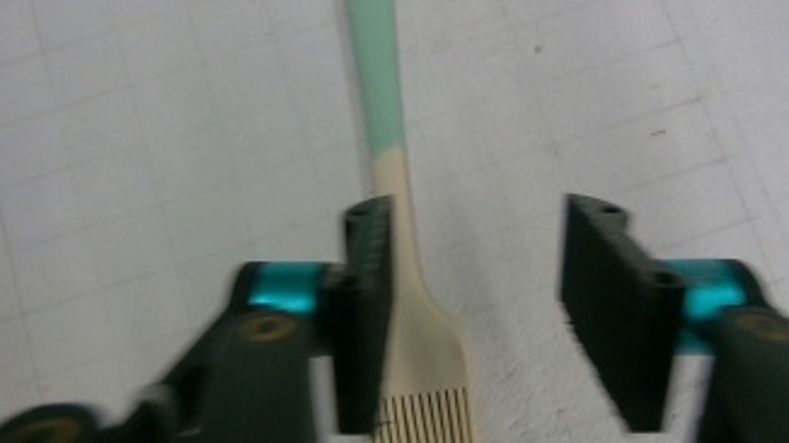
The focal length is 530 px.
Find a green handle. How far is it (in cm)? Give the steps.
Pixel: (371, 25)
Opposite edges: (353, 43), (396, 40)
Apparent size = √((396 - 353)² + (43 - 40)²) = 43 px
Real size ≈ 1.4 cm
Depth = focal length · real size / apparent size = 530 · 1.4 / 43 = 17.3 cm
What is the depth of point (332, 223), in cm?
15.7
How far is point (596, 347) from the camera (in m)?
0.091
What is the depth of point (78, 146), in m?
0.161
